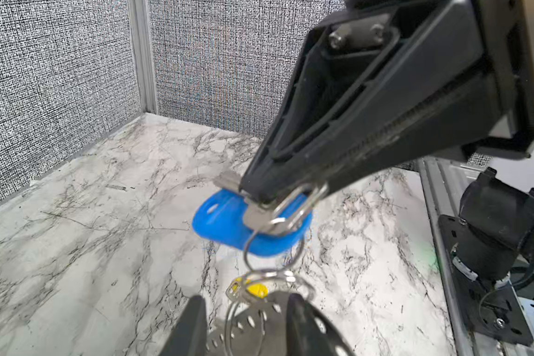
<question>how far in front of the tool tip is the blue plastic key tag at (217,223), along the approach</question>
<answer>The blue plastic key tag at (217,223) lies ahead of the gripper tips, along the gripper axis, by 19 mm.</answer>
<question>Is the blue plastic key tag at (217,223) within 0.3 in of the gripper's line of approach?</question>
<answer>No</answer>
